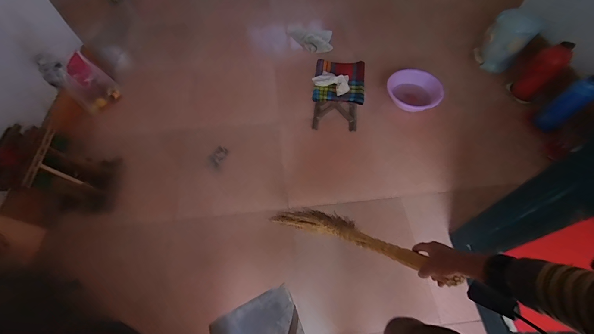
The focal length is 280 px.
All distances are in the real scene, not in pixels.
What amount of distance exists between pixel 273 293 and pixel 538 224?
0.897 meters

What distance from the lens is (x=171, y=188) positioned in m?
1.605

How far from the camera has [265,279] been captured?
1273 millimetres

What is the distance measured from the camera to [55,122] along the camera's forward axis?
1.533 metres

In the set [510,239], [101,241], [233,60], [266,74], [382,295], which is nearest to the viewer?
[510,239]

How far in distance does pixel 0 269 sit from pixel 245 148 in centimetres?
124.6

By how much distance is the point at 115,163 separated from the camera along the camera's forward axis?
164.8 cm

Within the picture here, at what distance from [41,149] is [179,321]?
984mm

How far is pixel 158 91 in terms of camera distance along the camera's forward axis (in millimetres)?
2118

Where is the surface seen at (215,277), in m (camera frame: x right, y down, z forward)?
(-0.388, 0.527, 1.317)

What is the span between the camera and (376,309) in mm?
1214

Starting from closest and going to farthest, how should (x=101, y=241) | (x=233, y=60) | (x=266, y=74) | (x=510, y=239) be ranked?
(x=510, y=239), (x=101, y=241), (x=266, y=74), (x=233, y=60)

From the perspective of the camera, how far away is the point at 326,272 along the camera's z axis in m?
1.265

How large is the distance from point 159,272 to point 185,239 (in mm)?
186

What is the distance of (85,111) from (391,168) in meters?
1.913

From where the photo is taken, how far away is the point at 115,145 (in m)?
1.741

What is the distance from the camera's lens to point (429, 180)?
163.0cm

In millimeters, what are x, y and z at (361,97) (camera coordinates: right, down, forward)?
(344, -371, 1469)

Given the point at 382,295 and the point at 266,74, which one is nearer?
the point at 382,295

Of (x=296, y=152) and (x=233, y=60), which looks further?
(x=233, y=60)

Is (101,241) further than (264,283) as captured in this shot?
Yes

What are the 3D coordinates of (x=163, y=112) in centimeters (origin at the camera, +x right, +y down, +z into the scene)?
(-98.4, -40.2, 204.4)

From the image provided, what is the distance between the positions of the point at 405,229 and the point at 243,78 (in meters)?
1.638
